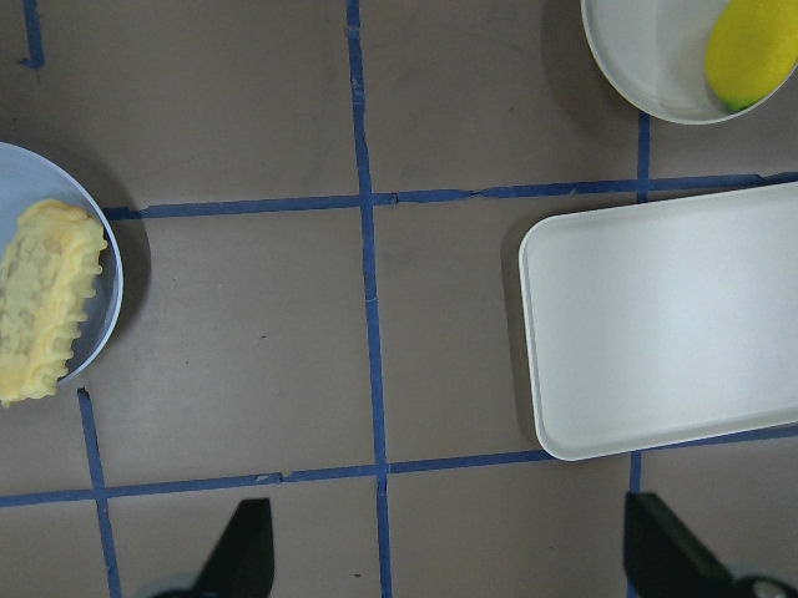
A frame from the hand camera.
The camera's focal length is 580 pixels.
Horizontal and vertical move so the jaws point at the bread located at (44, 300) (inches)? left by 10.8 inches, then up by 1.3 inches
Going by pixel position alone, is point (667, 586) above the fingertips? no
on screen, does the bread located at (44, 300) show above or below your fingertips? above
